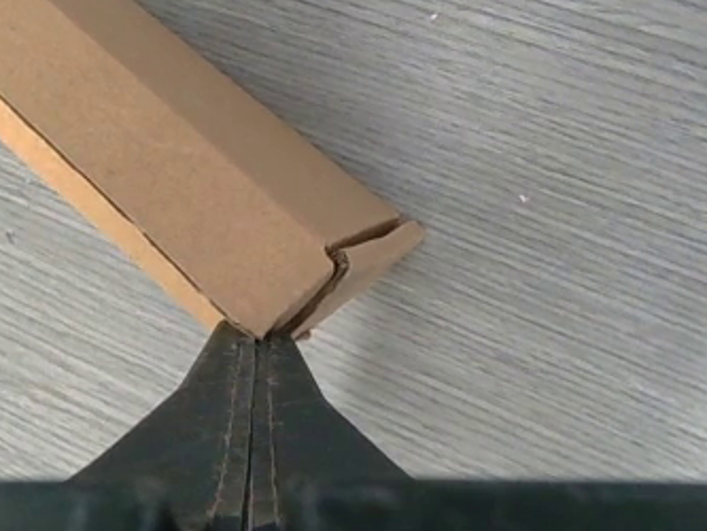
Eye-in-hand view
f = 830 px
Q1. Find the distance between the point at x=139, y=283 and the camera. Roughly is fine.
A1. 9in

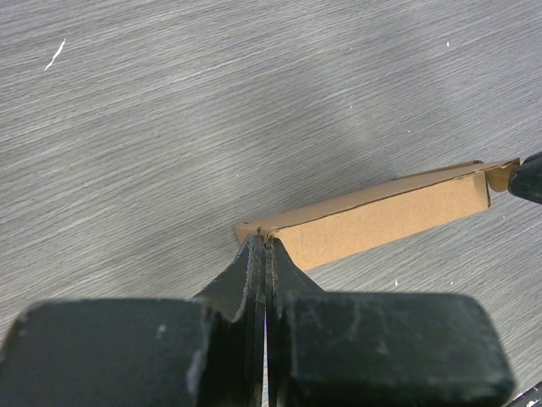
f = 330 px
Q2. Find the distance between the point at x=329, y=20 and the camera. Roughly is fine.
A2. 10in

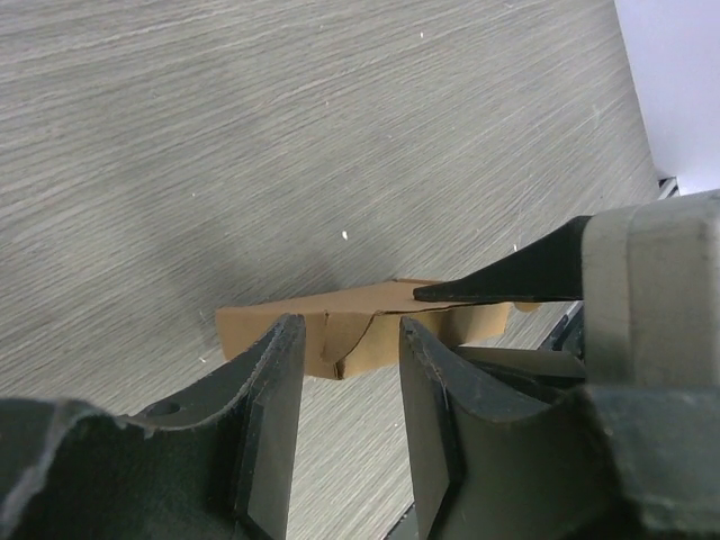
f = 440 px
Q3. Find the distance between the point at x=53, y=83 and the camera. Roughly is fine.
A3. 8in

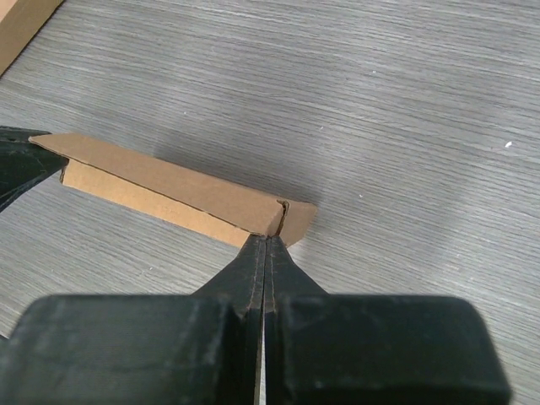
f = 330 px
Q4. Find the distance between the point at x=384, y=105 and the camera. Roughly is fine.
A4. 8in

